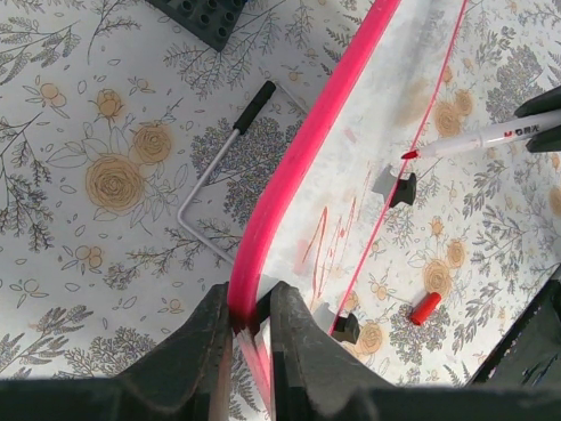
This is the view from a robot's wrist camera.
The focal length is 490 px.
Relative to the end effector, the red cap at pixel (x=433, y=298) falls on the right.
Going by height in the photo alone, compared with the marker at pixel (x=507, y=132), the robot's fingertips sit lower.
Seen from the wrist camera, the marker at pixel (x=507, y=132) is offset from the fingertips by 0.111 m right.
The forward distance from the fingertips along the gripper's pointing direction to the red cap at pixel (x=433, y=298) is 0.176 m.
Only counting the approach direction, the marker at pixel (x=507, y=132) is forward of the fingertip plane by 0.094 m.
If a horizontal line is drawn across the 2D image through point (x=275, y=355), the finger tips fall above it.
